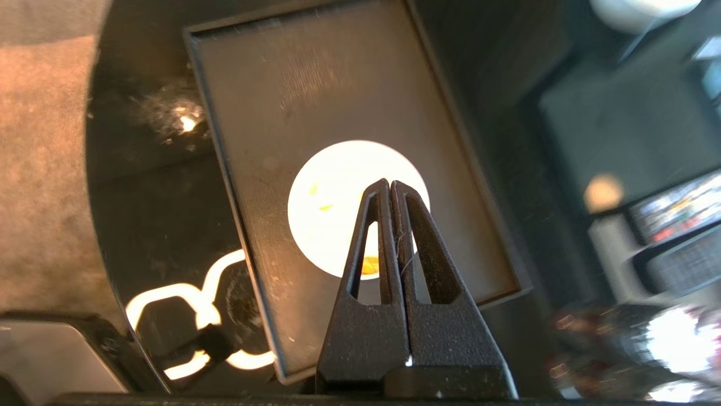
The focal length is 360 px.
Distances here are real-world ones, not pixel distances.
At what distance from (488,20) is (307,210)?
1.024 feet

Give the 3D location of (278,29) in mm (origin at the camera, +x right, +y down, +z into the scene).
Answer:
(-91, -190, 391)

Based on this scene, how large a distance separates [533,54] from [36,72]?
103.0 centimetres

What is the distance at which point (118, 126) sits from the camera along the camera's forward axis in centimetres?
35.8

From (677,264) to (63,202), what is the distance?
1182 millimetres

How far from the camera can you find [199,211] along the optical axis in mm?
349

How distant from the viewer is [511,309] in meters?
0.354

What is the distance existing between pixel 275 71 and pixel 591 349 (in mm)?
425

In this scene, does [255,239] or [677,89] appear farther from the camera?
[677,89]

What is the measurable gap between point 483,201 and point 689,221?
22.0 cm

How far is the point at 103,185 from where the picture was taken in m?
0.346

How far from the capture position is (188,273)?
1.106 feet

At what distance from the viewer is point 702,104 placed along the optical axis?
424 mm

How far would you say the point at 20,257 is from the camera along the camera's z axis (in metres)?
0.891

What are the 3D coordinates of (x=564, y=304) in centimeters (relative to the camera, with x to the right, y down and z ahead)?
(20.2, 9.9, 36.0)

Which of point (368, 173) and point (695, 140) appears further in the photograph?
point (695, 140)

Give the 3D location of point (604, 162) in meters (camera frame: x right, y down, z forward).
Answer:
(0.267, -0.046, 0.397)

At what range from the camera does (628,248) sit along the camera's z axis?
37.6cm

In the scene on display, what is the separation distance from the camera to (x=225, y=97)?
371 millimetres

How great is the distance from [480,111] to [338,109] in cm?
15.6

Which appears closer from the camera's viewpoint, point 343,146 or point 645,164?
point 343,146
